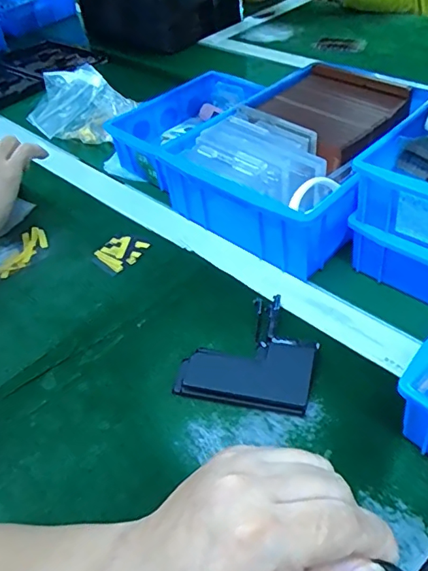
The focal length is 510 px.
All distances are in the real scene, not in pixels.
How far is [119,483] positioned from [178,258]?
0.232 metres

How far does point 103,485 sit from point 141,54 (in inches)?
34.75

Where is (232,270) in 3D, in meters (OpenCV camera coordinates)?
(0.019, -0.015, 0.504)

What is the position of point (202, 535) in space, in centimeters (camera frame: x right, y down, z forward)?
(-0.4, 9.4, 19.9)

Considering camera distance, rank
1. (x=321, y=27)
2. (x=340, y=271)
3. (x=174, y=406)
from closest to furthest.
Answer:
(x=174, y=406) → (x=340, y=271) → (x=321, y=27)

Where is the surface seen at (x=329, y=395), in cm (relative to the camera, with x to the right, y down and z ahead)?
(9.0, 8.5, 39.7)

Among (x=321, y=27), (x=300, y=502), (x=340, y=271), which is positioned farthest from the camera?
(x=321, y=27)

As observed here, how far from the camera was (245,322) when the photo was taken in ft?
1.482

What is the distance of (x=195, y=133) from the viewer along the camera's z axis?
553 mm

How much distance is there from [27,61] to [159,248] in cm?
70.7

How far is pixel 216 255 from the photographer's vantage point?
527mm

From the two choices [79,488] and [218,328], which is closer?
[79,488]

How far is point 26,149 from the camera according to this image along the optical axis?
52.5cm

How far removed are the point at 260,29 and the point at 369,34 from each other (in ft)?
0.739

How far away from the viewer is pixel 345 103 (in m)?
0.607

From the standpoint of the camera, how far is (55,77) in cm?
67.6

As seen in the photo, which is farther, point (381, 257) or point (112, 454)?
point (381, 257)

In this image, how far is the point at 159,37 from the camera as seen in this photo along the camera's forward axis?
3.250 feet

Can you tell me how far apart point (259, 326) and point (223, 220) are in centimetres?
13.1

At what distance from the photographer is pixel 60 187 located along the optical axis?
660 mm

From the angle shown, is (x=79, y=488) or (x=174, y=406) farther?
(x=174, y=406)

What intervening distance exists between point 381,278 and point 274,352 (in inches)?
5.15

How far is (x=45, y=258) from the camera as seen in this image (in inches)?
21.84
